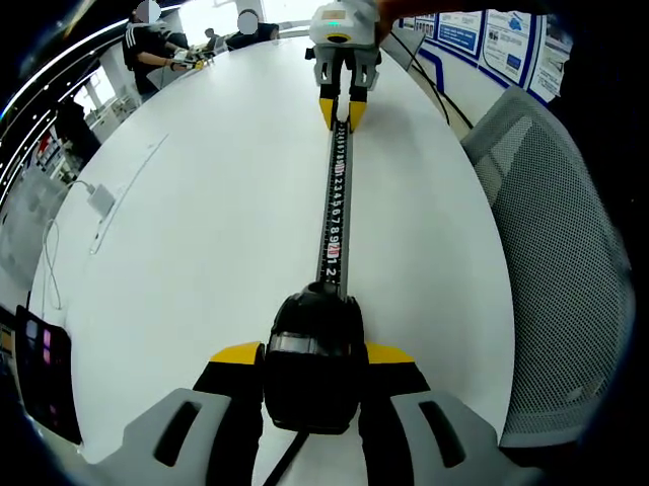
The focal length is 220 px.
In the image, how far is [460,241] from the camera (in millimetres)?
196

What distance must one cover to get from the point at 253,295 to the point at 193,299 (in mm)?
65

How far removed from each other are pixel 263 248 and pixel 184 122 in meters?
0.443

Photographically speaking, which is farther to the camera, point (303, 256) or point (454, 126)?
point (454, 126)

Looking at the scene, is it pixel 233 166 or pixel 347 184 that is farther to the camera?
pixel 233 166

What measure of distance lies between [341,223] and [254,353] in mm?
150

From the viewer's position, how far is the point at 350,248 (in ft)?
0.655

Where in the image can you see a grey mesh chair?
[553, 274]

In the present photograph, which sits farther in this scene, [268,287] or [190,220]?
[190,220]

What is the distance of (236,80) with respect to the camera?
1.611 ft

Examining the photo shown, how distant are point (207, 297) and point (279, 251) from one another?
0.275 feet

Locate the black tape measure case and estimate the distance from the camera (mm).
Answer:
(315, 349), 81 mm

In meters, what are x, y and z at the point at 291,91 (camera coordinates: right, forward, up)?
(-0.060, 0.383, 0.341)

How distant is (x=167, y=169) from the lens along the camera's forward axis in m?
0.286

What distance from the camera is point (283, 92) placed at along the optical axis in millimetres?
383

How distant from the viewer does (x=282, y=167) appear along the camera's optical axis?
254mm

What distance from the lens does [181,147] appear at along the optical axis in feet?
1.036

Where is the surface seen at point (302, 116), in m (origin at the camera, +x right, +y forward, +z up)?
(-0.027, 0.316, 0.219)

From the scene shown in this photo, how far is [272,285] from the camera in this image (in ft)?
0.609
